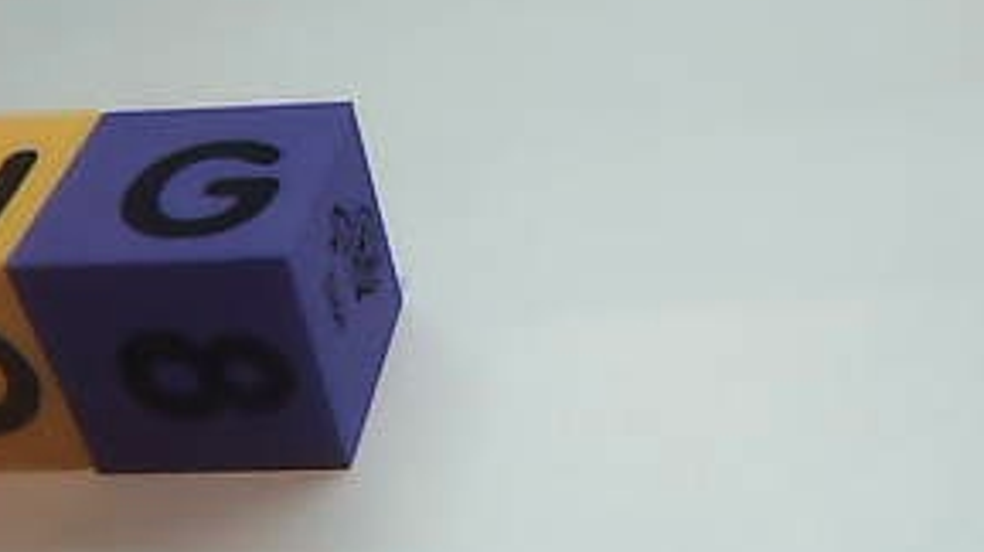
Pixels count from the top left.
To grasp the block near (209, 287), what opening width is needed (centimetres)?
7.5 cm wide.

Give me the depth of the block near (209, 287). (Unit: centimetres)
Around 27.1 cm.

